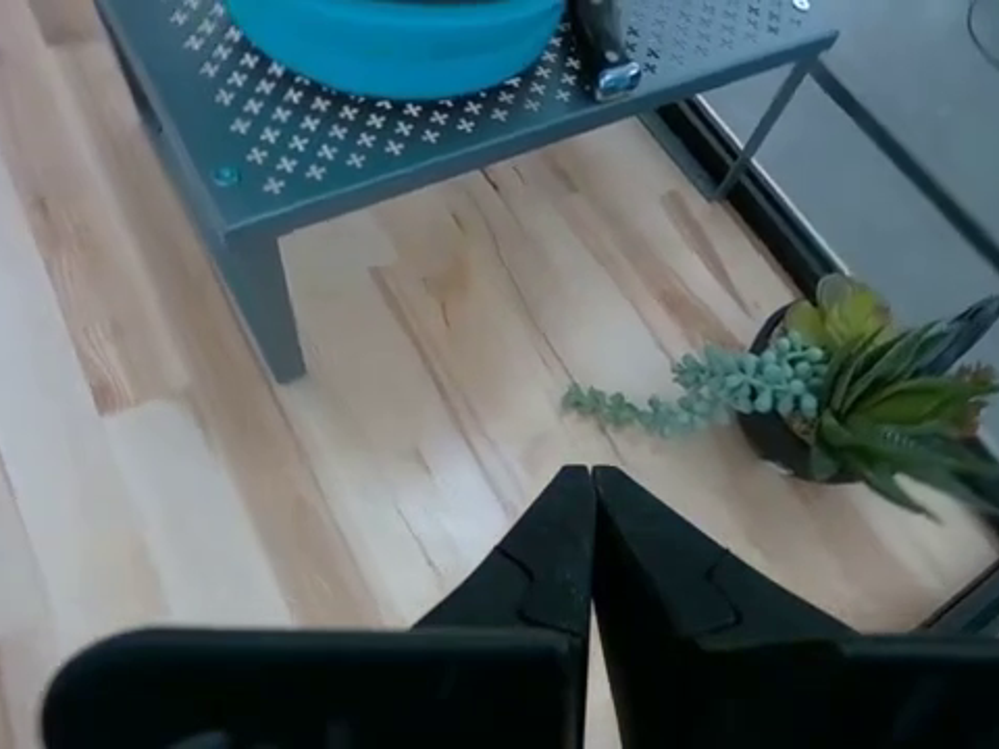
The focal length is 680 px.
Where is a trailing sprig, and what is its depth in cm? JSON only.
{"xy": [731, 381], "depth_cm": 32.7}
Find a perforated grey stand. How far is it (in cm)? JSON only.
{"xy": [288, 152], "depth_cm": 25.4}
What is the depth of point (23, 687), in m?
0.279
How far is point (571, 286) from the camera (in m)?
0.418
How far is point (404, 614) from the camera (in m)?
0.318
